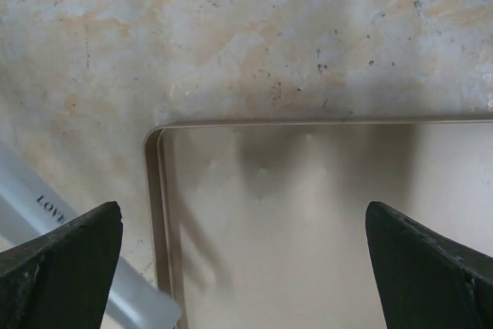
- the tweezers at pixel (25, 183) forward distance from tips along the gripper's pointing direction: 2.0 inches
- the tweezers at pixel (25, 183) lateral displacement relative to the gripper: Left by 4.8 inches
